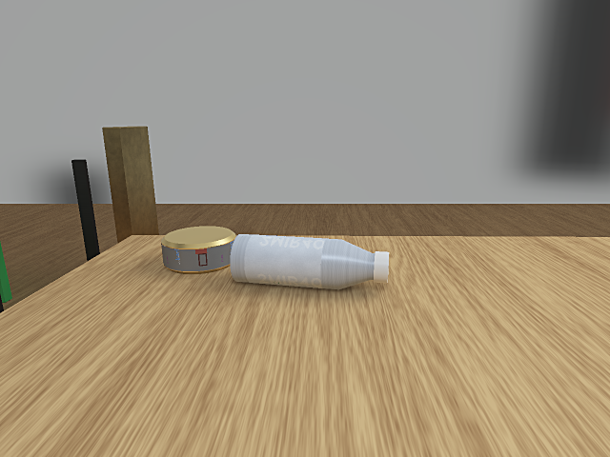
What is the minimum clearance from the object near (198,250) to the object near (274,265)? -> 2.6 centimetres
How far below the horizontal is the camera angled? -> 15 deg
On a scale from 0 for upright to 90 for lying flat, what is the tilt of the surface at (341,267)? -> 13 deg
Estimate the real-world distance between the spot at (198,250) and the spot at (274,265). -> 9.8 centimetres
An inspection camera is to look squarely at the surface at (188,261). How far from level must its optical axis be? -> 0 deg
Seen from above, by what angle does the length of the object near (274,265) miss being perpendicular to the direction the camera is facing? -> 13 deg
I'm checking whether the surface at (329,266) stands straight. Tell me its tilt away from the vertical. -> 15 deg
